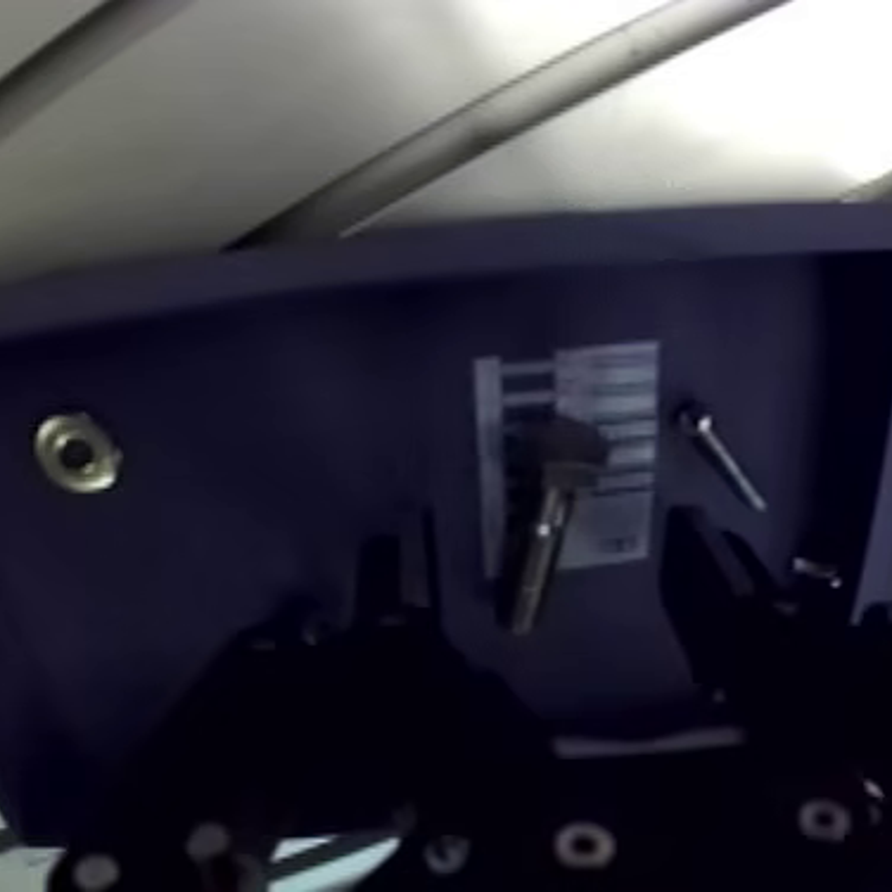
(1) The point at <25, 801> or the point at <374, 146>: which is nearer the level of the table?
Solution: point at <374, 146>
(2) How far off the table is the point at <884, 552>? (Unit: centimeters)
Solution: 2.8
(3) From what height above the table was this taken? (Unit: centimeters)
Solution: 16.1
